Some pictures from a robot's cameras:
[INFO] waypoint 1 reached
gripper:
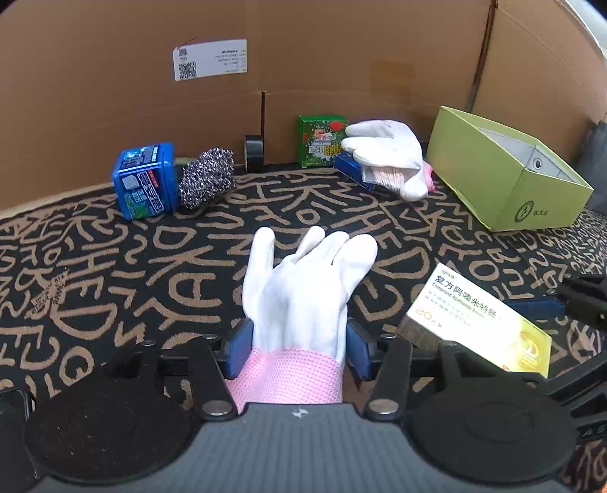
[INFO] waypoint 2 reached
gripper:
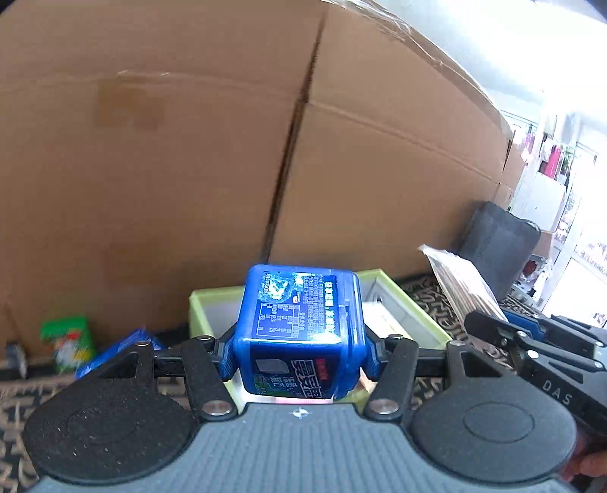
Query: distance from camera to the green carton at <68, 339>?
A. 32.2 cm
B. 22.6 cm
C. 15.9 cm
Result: B
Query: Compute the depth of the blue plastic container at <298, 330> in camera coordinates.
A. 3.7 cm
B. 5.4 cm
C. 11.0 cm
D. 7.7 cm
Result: C
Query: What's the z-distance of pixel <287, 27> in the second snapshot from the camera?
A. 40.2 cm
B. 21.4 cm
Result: B
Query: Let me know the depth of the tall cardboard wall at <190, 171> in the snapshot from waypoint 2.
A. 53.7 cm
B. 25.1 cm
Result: B
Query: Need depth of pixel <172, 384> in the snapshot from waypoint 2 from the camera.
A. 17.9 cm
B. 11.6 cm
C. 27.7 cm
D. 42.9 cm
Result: C
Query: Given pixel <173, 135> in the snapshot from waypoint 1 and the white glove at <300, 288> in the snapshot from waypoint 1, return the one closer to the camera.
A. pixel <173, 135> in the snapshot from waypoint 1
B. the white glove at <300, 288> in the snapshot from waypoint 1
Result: B
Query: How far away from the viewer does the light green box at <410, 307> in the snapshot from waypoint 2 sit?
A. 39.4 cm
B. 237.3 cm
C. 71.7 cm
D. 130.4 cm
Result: A
